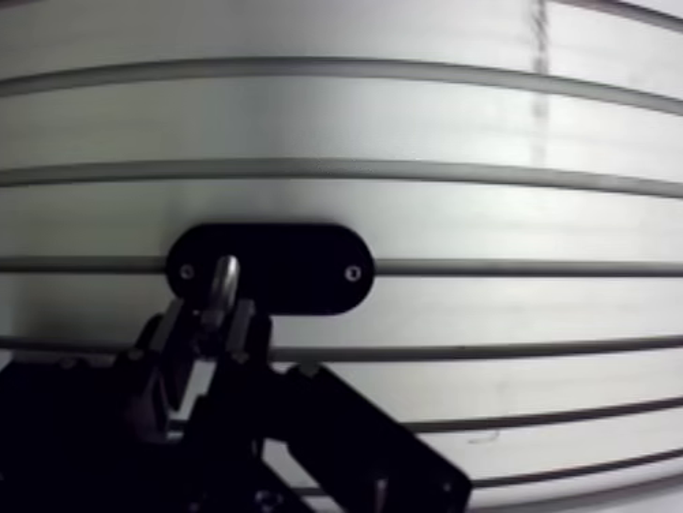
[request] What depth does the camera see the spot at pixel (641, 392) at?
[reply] 0.31 metres
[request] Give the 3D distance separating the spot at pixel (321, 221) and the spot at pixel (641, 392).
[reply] 0.25 metres
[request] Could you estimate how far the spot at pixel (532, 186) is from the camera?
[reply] 0.26 metres
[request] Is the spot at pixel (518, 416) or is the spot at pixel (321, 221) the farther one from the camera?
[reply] the spot at pixel (518, 416)
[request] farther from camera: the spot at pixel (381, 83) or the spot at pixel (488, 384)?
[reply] the spot at pixel (488, 384)
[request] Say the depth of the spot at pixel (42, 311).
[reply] 0.26 metres
